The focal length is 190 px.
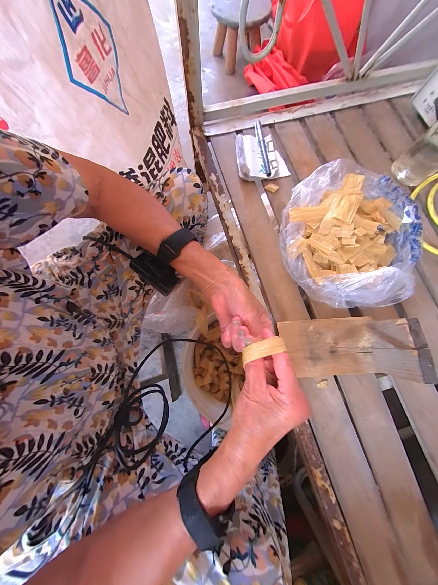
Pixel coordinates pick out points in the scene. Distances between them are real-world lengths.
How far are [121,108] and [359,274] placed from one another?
1.392 ft

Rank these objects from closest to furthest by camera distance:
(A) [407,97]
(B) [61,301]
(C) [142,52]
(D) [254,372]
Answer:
(D) [254,372] < (B) [61,301] < (C) [142,52] < (A) [407,97]

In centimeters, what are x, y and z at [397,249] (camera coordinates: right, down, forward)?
(32.9, -7.9, 35.0)

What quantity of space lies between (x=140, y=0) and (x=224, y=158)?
0.765 ft

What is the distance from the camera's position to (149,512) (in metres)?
0.196

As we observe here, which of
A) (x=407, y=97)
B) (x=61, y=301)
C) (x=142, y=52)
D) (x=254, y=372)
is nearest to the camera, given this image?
(x=254, y=372)

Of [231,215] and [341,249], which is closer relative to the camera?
[341,249]

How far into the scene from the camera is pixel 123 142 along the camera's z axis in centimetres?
28.7

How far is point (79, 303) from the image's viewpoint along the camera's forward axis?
28.8 cm

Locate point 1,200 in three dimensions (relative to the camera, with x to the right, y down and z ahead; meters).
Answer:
(-0.172, -0.073, 0.148)

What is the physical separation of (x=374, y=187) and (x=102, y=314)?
0.552m

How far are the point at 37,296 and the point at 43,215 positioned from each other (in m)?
0.091

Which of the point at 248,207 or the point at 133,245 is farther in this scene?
the point at 248,207

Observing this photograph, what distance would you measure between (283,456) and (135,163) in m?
0.827

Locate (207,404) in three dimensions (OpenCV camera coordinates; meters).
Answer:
(-0.027, 0.261, 0.444)

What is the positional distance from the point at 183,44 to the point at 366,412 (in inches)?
25.64

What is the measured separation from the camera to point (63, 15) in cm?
19.1

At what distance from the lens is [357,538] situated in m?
0.269

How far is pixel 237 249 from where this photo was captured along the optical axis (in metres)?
0.353

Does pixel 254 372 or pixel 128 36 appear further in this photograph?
pixel 128 36

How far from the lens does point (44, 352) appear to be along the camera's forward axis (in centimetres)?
19.4

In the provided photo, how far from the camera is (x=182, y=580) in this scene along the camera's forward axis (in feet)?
0.628

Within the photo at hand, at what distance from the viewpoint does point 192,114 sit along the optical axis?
391 millimetres
